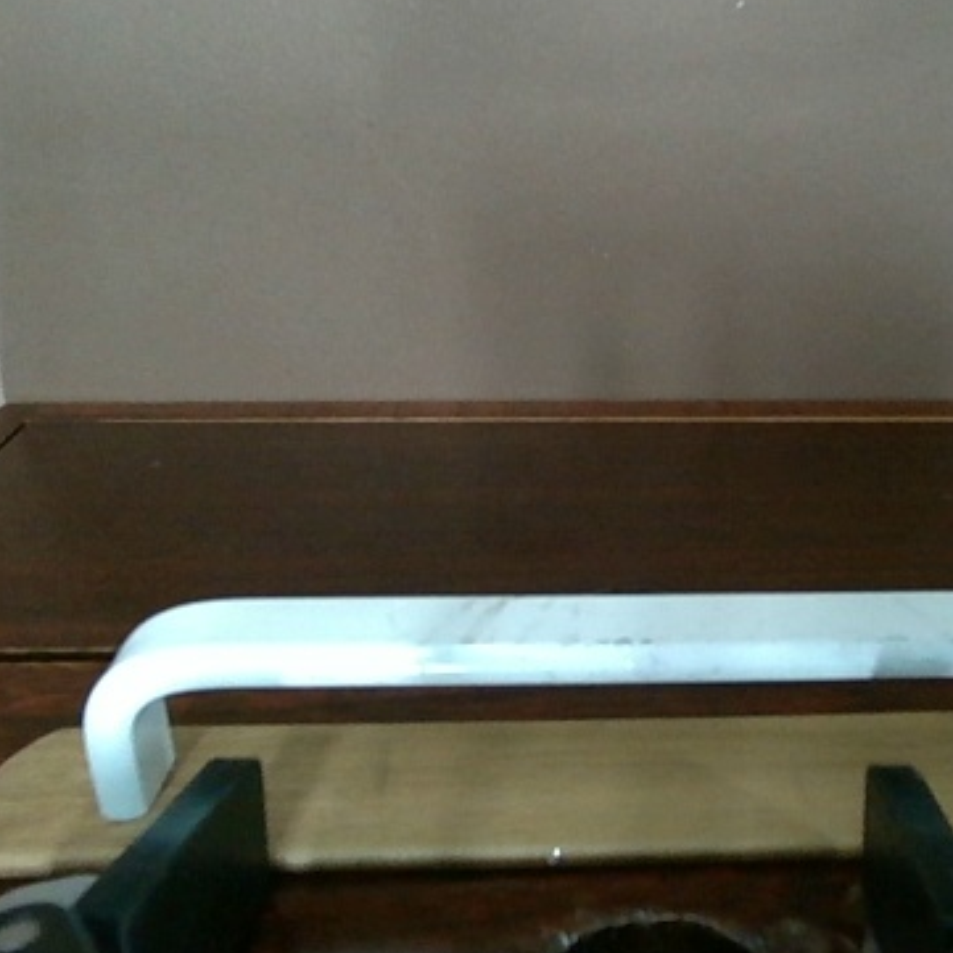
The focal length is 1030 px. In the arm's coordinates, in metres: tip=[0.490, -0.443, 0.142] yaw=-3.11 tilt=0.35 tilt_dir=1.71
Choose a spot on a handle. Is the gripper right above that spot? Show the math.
Handle: at (529, 640)
Going straight down, the gripper lands at: (564, 820)
Error right in the picture ≈ -0.003 m
Error up in the picture ≈ 0.040 m
Picture right, in the arm's axes = (cos(yaw), sin(yaw)) = (cos(-3.11), sin(-3.11)) = (-1.000, -0.032)
Picture up, in the arm's axes = (-sin(yaw), cos(yaw)) = (0.032, -1.000)
Move = error right × picture right + error up × picture up = -0.003 × (-1.000, -0.032) + 0.040 × (0.032, -1.000) = (0.004, -0.040) m
Goal = tip + move = (0.490, -0.443) + (0.004, -0.040) = (0.494, -0.483) m
Length of the move = √(0.004² + (-0.040)²) = 0.040 m
Lined up (within 0.02 m)? 0.040 ≥ 0.02, so no
